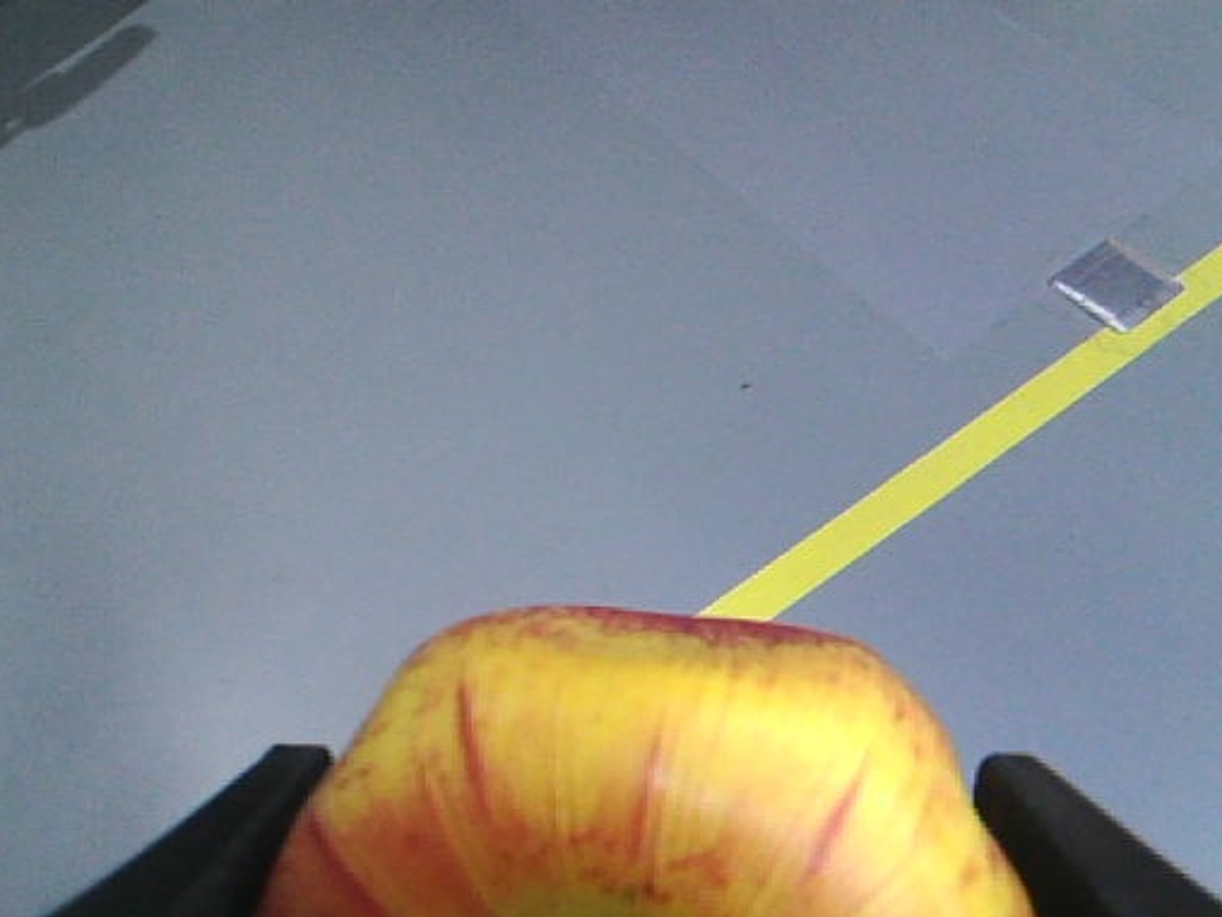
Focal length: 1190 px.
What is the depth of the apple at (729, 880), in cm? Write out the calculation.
True size ≈ 6.0 cm
Endpoints: (268, 880), (1018, 880)
Size in the image = 1018 − 268 = 750 px
Depth = focal length × true size / size in the image = 1190 × 6.0 / 750 = 9.5 cm
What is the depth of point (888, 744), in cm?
9.4
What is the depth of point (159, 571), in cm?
135.9
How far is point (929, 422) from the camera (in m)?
1.406
